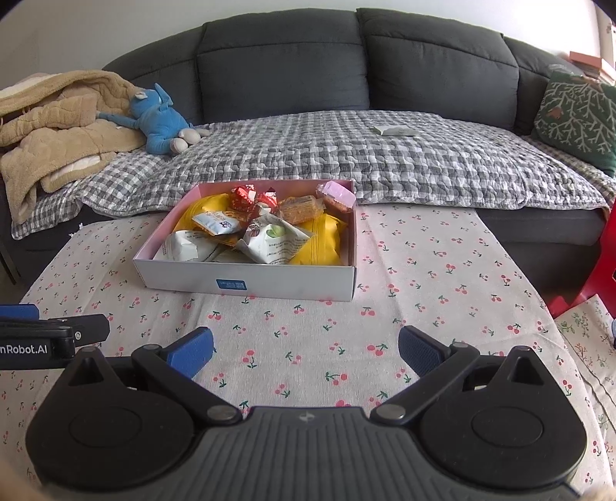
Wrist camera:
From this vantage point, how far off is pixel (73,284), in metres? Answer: 0.34
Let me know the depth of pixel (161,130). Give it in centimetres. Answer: 67
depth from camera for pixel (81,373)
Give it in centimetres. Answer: 6
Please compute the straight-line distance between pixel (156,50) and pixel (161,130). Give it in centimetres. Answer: 50
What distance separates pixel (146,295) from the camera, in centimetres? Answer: 31
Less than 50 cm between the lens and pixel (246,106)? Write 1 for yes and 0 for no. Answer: 0
